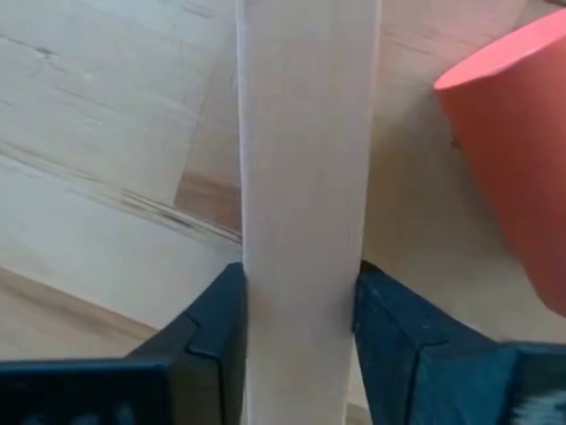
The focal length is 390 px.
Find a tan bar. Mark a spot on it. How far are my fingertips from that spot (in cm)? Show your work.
Where the fingertips would meet: at (298, 280), depth: about 10.9 cm
Tan bar: at (305, 177), depth: about 8.6 cm
Ahead = object depth - fingertip depth = 8.6 - 10.9 = -2.3 cm
Right of the fingertips: about 0.0 cm
Down from the fingertips: about -2.7 cm
Total distance = sqrt(ahead^2 + right^2 + down^2) = sqrt((-2.3)^2 + 0.0^2 + (-2.7)^2) = 3.5 cm
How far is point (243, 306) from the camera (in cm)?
8.9
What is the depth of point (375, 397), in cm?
8.3
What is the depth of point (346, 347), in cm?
9.9
